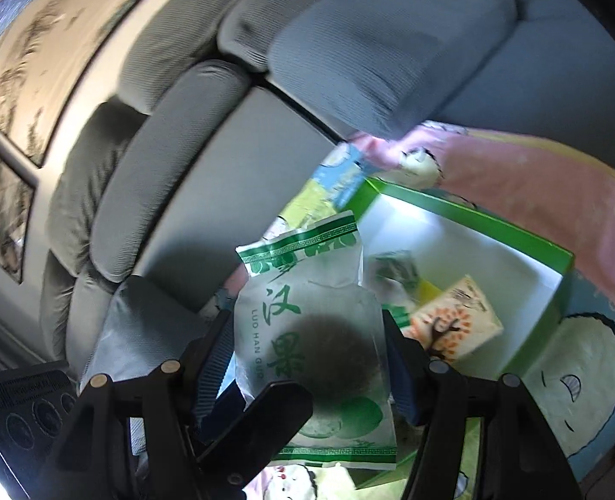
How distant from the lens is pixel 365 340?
9.4cm

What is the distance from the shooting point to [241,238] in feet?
2.130

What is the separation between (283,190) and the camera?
2.031 feet

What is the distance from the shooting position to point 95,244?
0.591 meters

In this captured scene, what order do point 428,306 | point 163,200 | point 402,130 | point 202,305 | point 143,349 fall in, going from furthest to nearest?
point 202,305, point 163,200, point 143,349, point 402,130, point 428,306

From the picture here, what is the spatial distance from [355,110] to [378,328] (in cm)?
42.4

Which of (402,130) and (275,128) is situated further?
(275,128)

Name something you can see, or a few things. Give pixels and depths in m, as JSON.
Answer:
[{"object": "green-and-white Luo Han Guo packet", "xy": [307, 277], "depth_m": 0.110}, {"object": "open green box", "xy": [478, 221], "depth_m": 0.171}, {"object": "orange-patterned carton", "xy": [457, 324], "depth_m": 0.155}]

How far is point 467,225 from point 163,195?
64.5cm

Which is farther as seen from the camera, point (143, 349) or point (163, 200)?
point (163, 200)

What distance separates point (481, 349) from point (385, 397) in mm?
137

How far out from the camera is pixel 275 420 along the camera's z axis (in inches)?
2.66

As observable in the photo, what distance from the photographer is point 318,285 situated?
10.6cm

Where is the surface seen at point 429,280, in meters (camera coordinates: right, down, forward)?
(0.125, 0.031, 0.248)

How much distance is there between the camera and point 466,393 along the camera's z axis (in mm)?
58

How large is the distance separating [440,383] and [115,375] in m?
0.813

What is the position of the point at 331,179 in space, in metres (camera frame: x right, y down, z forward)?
(0.053, -0.158, 0.577)

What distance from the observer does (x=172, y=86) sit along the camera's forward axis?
50.7 cm
